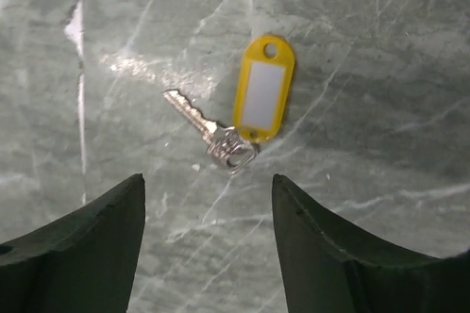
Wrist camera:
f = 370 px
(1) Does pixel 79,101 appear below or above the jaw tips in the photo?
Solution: Above.
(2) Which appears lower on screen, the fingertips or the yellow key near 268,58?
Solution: The fingertips.
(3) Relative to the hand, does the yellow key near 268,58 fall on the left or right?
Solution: Right.
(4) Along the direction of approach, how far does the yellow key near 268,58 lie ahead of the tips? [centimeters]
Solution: Approx. 4.5 centimeters.
